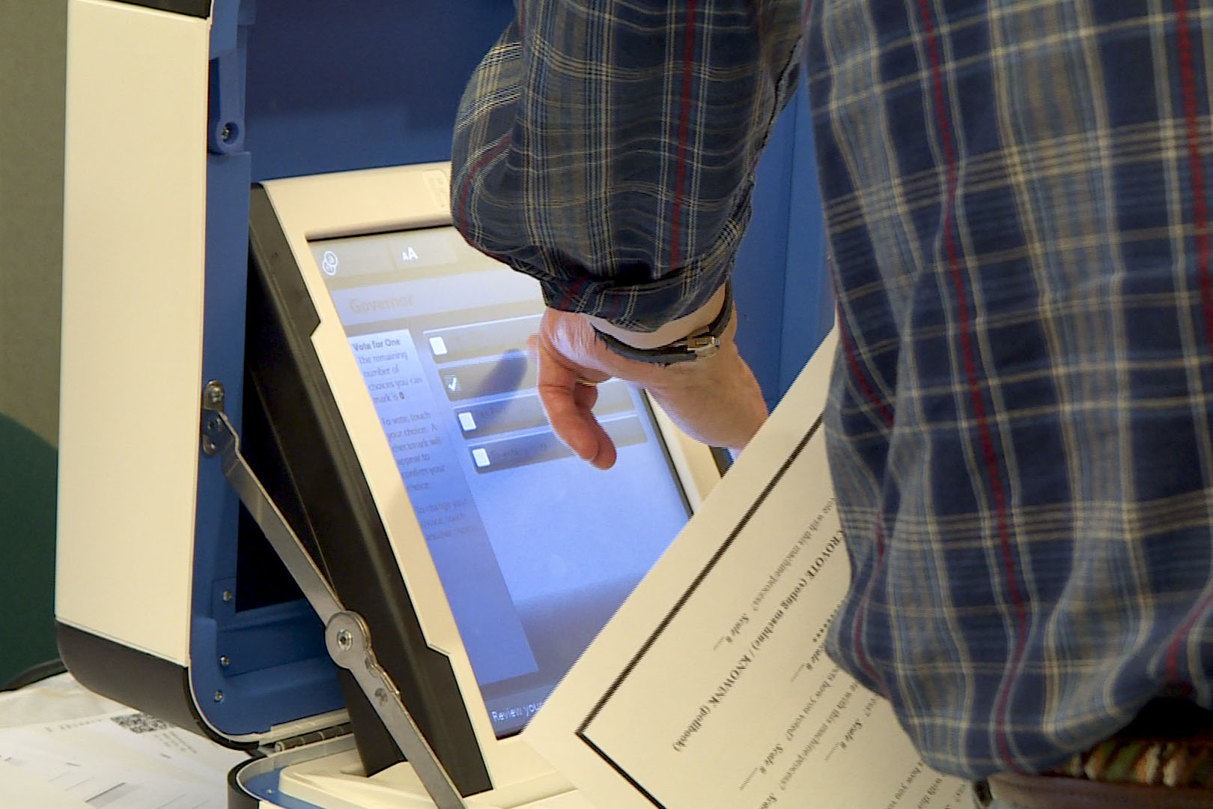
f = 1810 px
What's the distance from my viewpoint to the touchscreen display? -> The camera is 1.004 m from the touchscreen display.
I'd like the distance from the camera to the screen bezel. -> Approximately 0.942 m.
